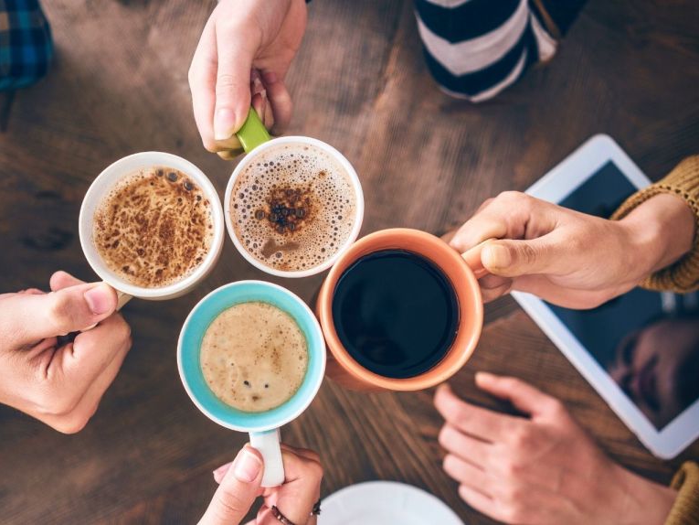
further back: the tablet or the surface at [26, 367]: The tablet.
closer to viewer the orange ceramic mug seen at [462, 293] vs the surface at [640, 425]: The orange ceramic mug seen at [462, 293].
farther from lens, the surface at [627, 315] or the teal blue mug seen at [228, 413]: The surface at [627, 315].
3D dist the teal blue mug seen at [228, 413] to the orange ceramic mug seen at [462, 293]: 14.8 centimetres.
the tablet seen at [655, 328] → the white ceramic cup seen at [99, 200] length: 40.9 centimetres.
camera range to the white ceramic cup seen at [99, 200]: 41.1 centimetres.
